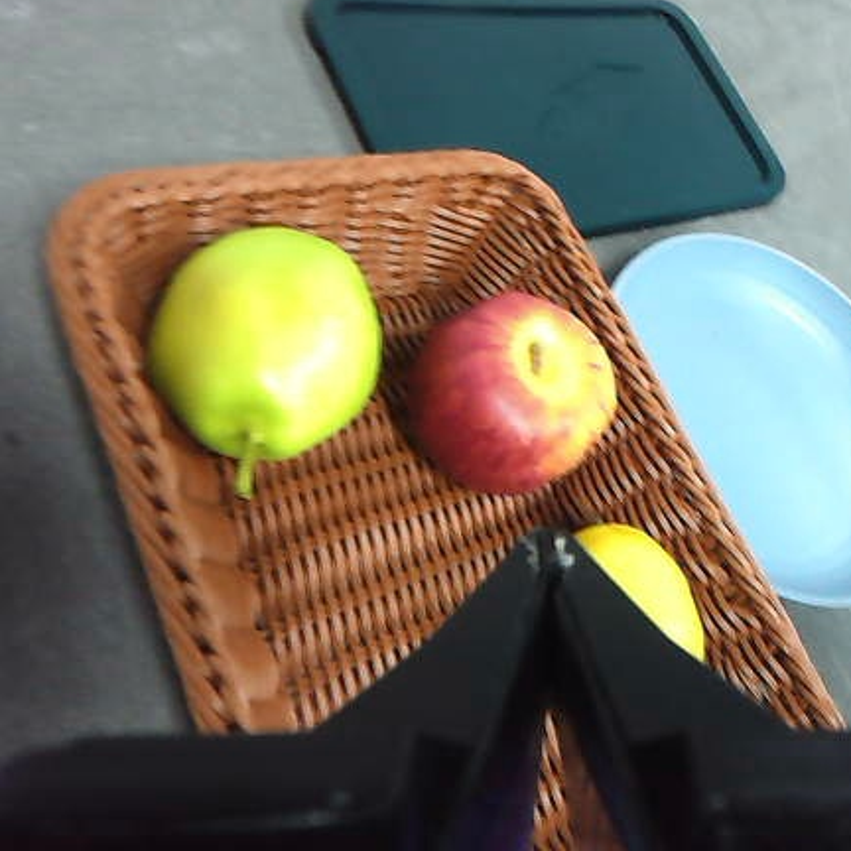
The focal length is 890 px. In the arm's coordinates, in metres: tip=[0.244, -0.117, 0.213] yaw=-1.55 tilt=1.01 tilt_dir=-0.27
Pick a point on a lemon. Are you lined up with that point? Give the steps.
Lemon: at (627, 554)
Going straight down, the gripper lands at: (292, 792)
Gap right in the picture ≈ 0.086 m
Gap up in the picture ≈ 0.066 m
Picture right, in the arm's axes = (cos(yaw), sin(yaw)) = (cos(-1.55), sin(-1.55)) = (0.021, -1.000)
Picture up, in the arm's axes = (-sin(yaw), cos(yaw)) = (1.000, 0.021)
Move = gap right × picture right + gap up × picture up = 0.086 × (0.021, -1.000) + 0.066 × (1.000, 0.021) = (0.068, -0.085) m
Target = tip + move = (0.244, -0.117) + (0.068, -0.085) = (0.312, -0.202) m
Length of the move = √(0.068² + (-0.085)²) = 0.109 m
Lined up (within 0.02 m)? 0.109 ≥ 0.02, so no
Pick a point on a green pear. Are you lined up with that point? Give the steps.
Green pear: at (264, 339)
Going straight down, the gripper lands at: (292, 792)
Gap right in the picture ≈ -0.041 m
Gap up in the picture ≈ 0.110 m
Picture right, in the arm's axes = (cos(yaw), sin(yaw)) = (cos(-1.55), sin(-1.55)) = (0.021, -1.000)
Picture up, in the arm's axes = (-sin(yaw), cos(yaw)) = (1.000, 0.021)
Move = gap right × picture right + gap up × picture up = -0.041 × (0.021, -1.000) + 0.110 × (1.000, 0.021) = (0.109, 0.043) m
Target = tip + move = (0.244, -0.117) + (0.109, 0.043) = (0.353, -0.074) m
Length of the move = √(0.109² + 0.043²) = 0.117 m
Lined up (within 0.02 m)? 0.117 ≥ 0.02, so no
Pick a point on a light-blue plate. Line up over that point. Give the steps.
Light-blue plate: at (798, 406)
Going straight down, the gripper lands at: (292, 792)
Gap right in the picture ≈ 0.237 m
Gap up in the picture ≈ 0.203 m
Picture right, in the arm's axes = (cos(yaw), sin(yaw)) = (cos(-1.55), sin(-1.55)) = (0.021, -1.000)
Picture up, in the arm's axes = (-sin(yaw), cos(yaw)) = (1.000, 0.021)
Move = gap right × picture right + gap up × picture up = 0.237 × (0.021, -1.000) + 0.203 × (1.000, 0.021) = (0.208, -0.233) m
Target = tip + move = (0.244, -0.117) + (0.208, -0.233) = (0.452, -0.350) m
Length of the move = √(0.208² + (-0.233)²) = 0.312 m
Lined up before the move (within 0.02 m)? 0.312 ≥ 0.02, so no
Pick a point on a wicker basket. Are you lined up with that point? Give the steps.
Wicker basket: at (294, 593)
Going straight down, the gripper lands at: (292, 792)
Gap right in the picture ≈ -0.012 m
Gap up in the picture ≈ 0.059 m
Picture right, in the arm's axes = (cos(yaw), sin(yaw)) = (cos(-1.55), sin(-1.55)) = (0.021, -1.000)
Picture up, in the arm's axes = (-sin(yaw), cos(yaw)) = (1.000, 0.021)
Move = gap right × picture right + gap up × picture up = -0.012 × (0.021, -1.000) + 0.059 × (1.000, 0.021) = (0.059, 0.013) m
Target = tip + move = (0.244, -0.117) + (0.059, 0.013) = (0.303, -0.104) m
Length of the move = √(0.059² + 0.013²) = 0.060 m
Lined up (within 0.02 m)? 0.060 ≥ 0.02, so no
